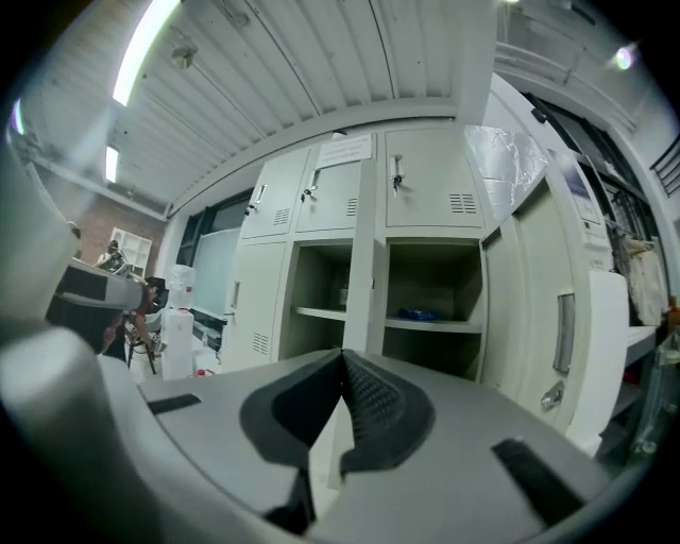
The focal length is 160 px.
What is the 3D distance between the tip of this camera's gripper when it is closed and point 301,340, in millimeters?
514

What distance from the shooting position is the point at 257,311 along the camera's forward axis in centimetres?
50.3

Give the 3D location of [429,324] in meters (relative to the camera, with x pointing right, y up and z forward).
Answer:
(0.220, -0.132, 0.372)

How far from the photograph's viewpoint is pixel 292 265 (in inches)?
19.79

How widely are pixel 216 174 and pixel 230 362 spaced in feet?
9.02

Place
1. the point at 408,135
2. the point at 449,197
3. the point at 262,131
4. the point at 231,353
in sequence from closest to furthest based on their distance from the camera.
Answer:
the point at 449,197, the point at 408,135, the point at 231,353, the point at 262,131

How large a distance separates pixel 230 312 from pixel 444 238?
30.39 inches

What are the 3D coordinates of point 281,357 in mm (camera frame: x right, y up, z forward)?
(-196, -265, 453)

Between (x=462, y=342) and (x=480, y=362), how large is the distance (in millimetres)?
262

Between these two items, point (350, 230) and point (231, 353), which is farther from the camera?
point (231, 353)

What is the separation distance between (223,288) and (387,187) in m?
2.24

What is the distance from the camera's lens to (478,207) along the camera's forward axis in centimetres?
33.4

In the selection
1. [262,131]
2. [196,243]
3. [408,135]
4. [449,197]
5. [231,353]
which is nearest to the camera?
[449,197]

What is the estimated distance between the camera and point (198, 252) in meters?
2.35

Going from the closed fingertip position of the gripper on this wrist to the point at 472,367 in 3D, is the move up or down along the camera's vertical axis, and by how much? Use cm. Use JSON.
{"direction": "down", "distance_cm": 23.5}

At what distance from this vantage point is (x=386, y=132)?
484mm

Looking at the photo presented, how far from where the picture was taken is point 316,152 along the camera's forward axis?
0.58 m

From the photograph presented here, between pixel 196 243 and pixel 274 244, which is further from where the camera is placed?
pixel 196 243

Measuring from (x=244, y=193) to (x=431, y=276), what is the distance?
2653mm

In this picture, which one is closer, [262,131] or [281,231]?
[281,231]

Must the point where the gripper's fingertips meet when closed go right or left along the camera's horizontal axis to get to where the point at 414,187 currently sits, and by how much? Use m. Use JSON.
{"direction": "right", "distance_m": 0.210}

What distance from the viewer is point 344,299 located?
0.76m

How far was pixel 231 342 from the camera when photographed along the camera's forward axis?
1.737 ft

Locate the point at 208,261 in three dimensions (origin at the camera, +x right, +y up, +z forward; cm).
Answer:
(-213.6, 17.7, 211.5)

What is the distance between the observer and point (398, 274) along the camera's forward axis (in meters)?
0.76

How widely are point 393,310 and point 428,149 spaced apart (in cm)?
66.6

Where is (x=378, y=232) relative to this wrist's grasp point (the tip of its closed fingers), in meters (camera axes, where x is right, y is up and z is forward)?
(0.100, 0.162, 0.308)
